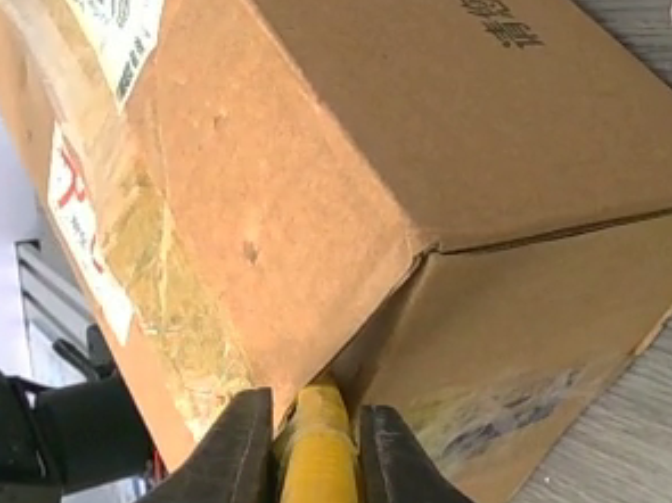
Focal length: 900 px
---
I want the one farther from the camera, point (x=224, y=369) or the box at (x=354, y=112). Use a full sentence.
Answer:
Given point (x=224, y=369) and the box at (x=354, y=112), the farther one from the lens is point (x=224, y=369).
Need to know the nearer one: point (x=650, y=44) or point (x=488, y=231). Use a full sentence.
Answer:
The nearer to the camera, of point (x=650, y=44) and point (x=488, y=231), is point (x=488, y=231).
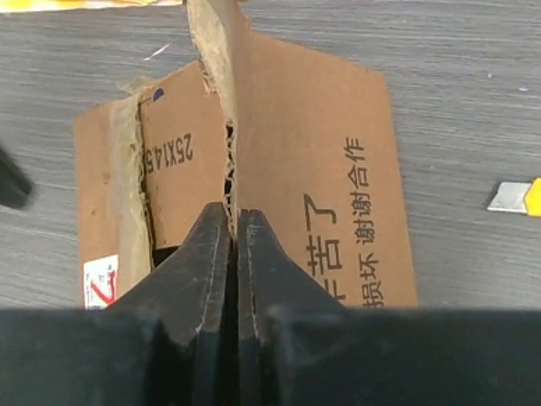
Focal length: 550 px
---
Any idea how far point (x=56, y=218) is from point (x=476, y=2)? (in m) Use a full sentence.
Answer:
A straight line from point (x=56, y=218) to point (x=476, y=2) would be 0.331 meters long.
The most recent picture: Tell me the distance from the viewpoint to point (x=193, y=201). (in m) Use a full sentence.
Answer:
From the lens, point (x=193, y=201) is about 0.231 meters away.
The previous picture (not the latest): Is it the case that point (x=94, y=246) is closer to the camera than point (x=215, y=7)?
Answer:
Nope.
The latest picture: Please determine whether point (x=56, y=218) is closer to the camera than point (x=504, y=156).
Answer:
Nope.
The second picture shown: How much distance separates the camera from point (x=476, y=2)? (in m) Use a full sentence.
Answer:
The camera's distance to point (x=476, y=2) comes out to 0.359 meters.
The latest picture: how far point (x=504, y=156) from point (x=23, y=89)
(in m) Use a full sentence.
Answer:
The 3D distance between point (x=504, y=156) and point (x=23, y=89) comes to 0.358 meters.
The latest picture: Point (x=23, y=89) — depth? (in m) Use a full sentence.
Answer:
Seen from the camera, point (x=23, y=89) lies at a depth of 0.424 meters.
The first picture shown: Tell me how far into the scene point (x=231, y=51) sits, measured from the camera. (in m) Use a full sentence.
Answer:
The range from the camera to point (x=231, y=51) is 0.176 meters.
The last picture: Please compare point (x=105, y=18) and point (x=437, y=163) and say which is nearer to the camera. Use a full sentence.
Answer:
Comparing point (x=105, y=18) with point (x=437, y=163), the nearer to the camera is point (x=437, y=163).
